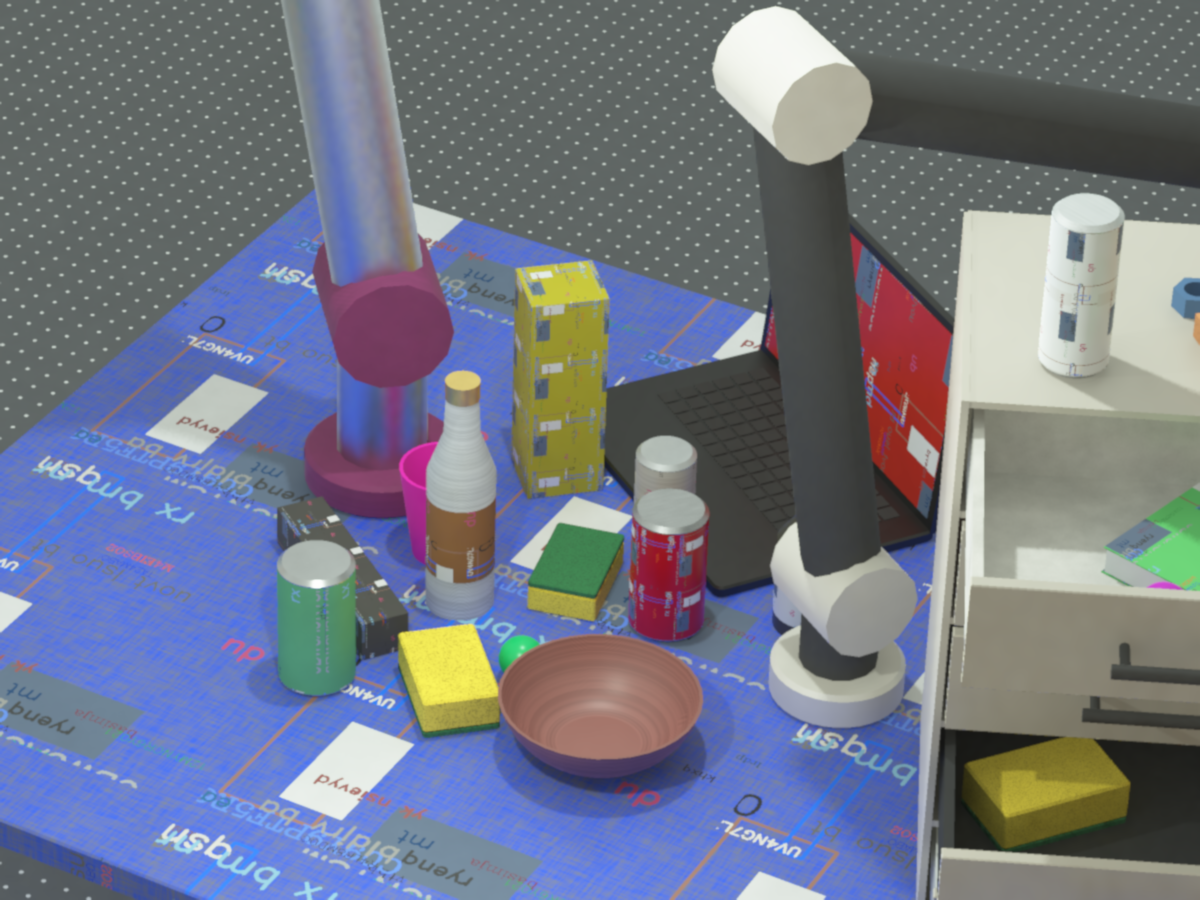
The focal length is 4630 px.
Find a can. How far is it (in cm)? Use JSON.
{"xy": [668, 565], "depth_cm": 395.9}
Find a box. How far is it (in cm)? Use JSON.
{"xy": [559, 379], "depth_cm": 411.5}
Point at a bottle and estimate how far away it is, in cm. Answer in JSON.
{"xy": [461, 509], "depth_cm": 396.1}
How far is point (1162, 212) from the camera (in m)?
6.03
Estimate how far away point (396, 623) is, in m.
3.97
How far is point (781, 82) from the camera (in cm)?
352.6
